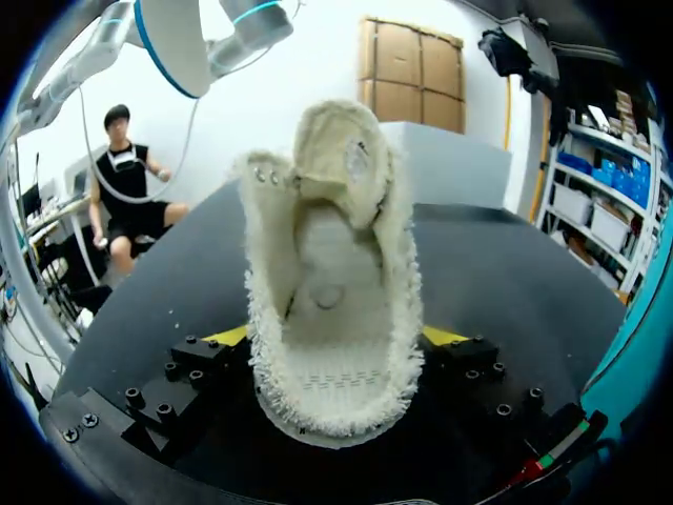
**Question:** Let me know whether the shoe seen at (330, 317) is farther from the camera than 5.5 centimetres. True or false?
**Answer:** true

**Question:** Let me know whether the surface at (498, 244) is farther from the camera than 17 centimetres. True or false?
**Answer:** true

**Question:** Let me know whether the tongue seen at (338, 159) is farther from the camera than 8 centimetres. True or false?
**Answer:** true

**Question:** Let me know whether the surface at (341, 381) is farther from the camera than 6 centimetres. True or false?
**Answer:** true

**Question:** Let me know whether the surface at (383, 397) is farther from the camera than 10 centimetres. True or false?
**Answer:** false

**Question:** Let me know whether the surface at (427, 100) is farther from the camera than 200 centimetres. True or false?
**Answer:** false

